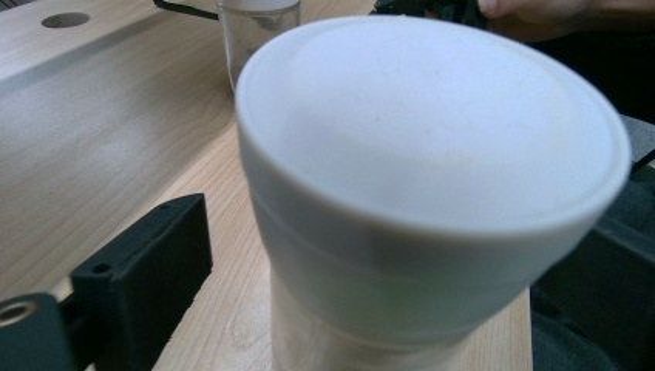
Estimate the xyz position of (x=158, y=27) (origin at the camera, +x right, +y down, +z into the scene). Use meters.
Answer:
(-0.192, -0.180, 0.378)

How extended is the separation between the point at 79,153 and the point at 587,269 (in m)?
0.271

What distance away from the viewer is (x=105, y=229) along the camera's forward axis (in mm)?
180

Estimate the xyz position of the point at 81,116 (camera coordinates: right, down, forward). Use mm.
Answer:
(-187, -52, 252)

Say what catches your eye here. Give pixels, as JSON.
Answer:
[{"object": "white lid", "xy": [433, 172]}]

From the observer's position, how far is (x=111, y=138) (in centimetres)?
23.5

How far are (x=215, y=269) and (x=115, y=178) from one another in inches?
3.87

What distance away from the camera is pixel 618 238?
69 millimetres

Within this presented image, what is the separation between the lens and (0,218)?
0.596ft

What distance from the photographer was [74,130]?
0.785 ft

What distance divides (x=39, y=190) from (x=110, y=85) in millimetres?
125

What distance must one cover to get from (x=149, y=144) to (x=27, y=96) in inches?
5.08

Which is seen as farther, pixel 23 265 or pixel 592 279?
pixel 23 265

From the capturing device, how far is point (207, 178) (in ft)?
0.693

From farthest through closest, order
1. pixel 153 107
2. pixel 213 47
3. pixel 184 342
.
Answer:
pixel 213 47 → pixel 153 107 → pixel 184 342

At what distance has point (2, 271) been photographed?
0.161m

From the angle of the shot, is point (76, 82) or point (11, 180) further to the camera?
point (76, 82)

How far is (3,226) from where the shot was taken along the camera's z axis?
0.179 metres
